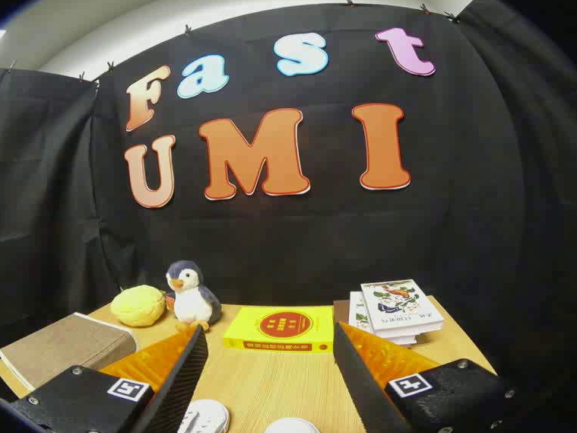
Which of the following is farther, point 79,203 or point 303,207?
point 79,203

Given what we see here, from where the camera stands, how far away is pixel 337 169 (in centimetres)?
73.7

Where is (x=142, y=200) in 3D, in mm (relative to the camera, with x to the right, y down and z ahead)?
(-602, -82, 908)

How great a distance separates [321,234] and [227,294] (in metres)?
0.426

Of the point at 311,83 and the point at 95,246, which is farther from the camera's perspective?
the point at 95,246

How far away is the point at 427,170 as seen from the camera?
0.686 meters

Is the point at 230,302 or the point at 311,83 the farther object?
the point at 230,302

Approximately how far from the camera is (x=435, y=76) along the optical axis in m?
0.620

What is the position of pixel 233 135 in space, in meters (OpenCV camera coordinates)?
(-0.180, -0.309, 0.775)

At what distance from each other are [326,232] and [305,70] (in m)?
0.623

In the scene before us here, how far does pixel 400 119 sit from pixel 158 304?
3.204ft

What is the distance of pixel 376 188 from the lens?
72.5 cm

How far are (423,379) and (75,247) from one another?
132.6 centimetres

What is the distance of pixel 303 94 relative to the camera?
72.1 cm

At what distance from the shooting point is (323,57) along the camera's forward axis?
682 mm

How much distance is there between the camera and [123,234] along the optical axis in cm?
97.8

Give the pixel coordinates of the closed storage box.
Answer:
[66,349]

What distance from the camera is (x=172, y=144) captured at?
838mm
